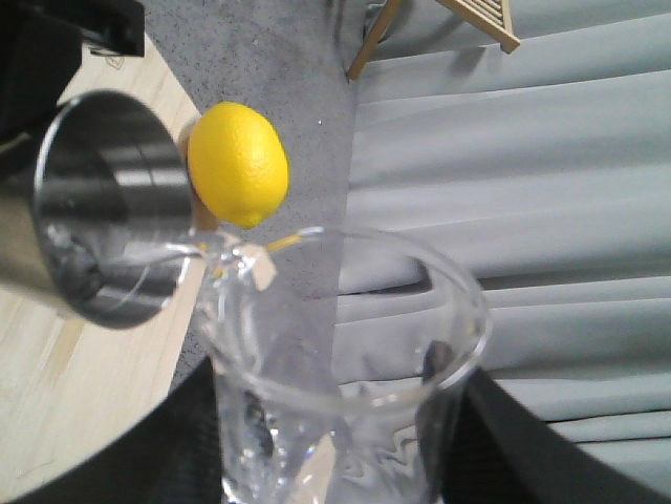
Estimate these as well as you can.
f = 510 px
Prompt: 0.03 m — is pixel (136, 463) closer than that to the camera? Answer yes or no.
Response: No.

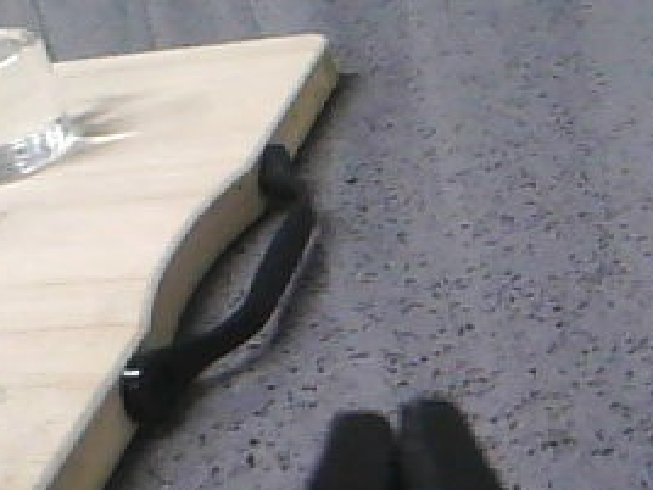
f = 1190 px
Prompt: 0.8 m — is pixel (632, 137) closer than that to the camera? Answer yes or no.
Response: Yes.

